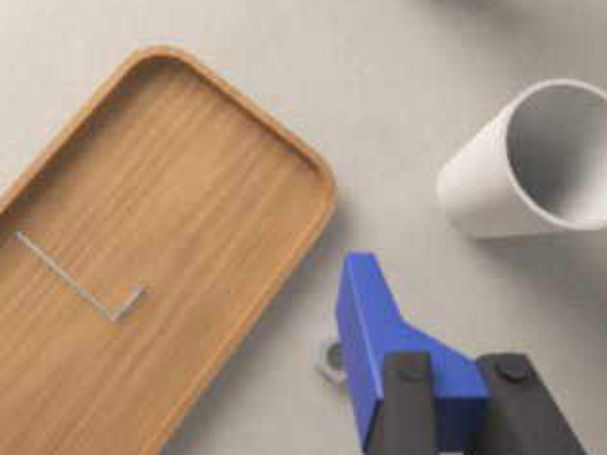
Next: the hex key at pixel [79, 287] or the surface at [381, 25], which is closer to the camera?
Answer: The hex key at pixel [79, 287].
Next: the surface at [602, 392] or the tray at pixel [120, 225], which is closer to the camera?
Answer: The tray at pixel [120, 225].
Next: the surface at [2, 288] or the surface at [402, 287], which is closer to the camera?
Answer: The surface at [2, 288].
What's the as-the-crow-flies distance from the surface at [381, 25] to the tray at pixel [120, 225], in metres?
Answer: 0.224 meters.
How much distance separates the camera from the cup at pixel [550, 162], in metres?
Answer: 0.459 meters.
How far into the scene is the nut at pixel [321, 358], counting from the camera, in metres?
Answer: 0.426 meters.
Estimate depth: the surface at [79, 384]. (in metres)
Answer: 0.397 meters.
